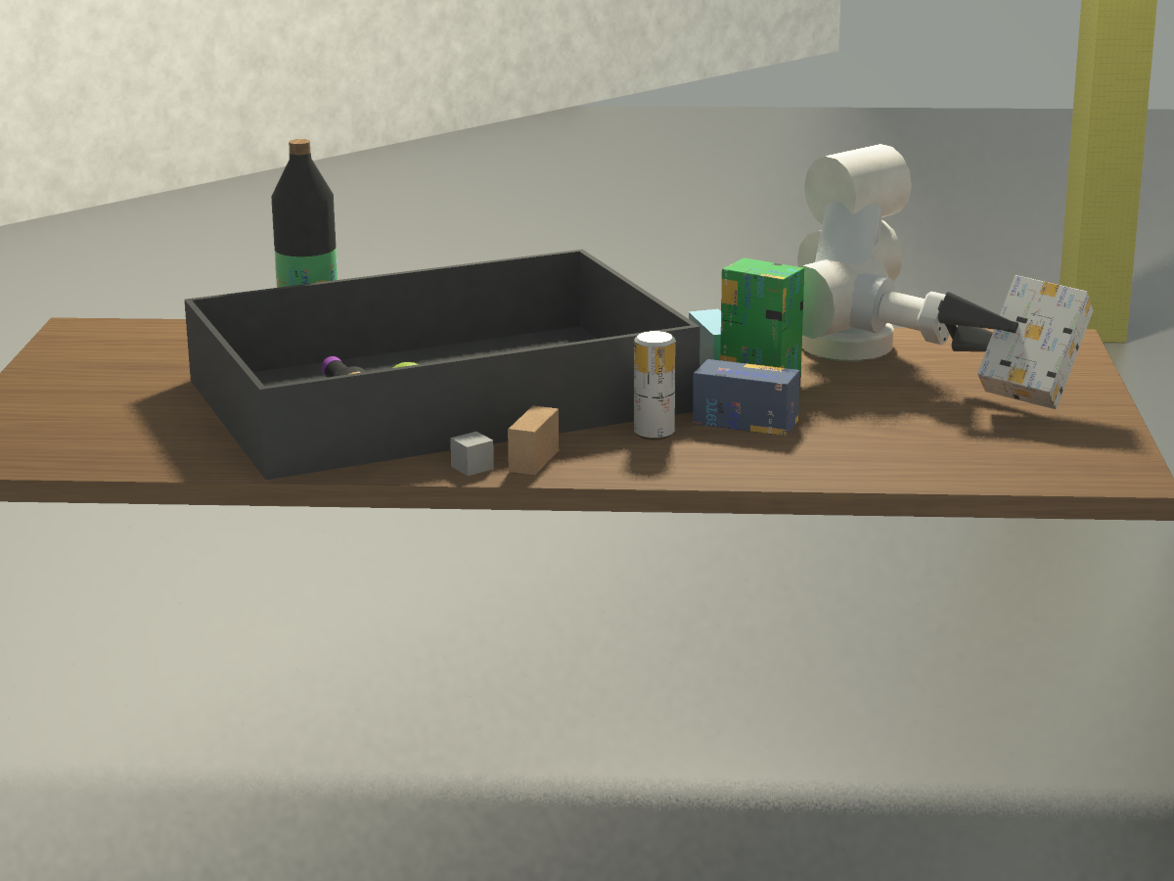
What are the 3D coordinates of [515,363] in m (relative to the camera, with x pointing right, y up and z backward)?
(-0.093, 0.099, -2.763)

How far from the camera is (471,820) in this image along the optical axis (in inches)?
121.72

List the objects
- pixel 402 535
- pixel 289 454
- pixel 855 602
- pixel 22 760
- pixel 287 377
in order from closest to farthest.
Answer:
pixel 289 454 < pixel 287 377 < pixel 22 760 < pixel 855 602 < pixel 402 535

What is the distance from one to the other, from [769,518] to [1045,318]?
1.328 metres

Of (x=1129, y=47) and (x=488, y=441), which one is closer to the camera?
(x=488, y=441)

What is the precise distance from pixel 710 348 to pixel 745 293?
0.133 metres

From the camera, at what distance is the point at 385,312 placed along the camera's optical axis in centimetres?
309.6

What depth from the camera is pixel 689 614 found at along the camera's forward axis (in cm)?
371.6

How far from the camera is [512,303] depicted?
10.405 ft

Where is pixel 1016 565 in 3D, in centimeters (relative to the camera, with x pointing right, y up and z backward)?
(78.0, -22.6, -389.6)

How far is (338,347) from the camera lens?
10.123ft

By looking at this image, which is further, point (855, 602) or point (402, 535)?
point (402, 535)

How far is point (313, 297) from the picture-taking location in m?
3.044

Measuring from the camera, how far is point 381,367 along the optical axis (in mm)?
3060

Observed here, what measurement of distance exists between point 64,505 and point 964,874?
202.1cm

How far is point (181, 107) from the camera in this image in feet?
20.874

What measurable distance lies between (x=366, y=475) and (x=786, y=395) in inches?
21.77
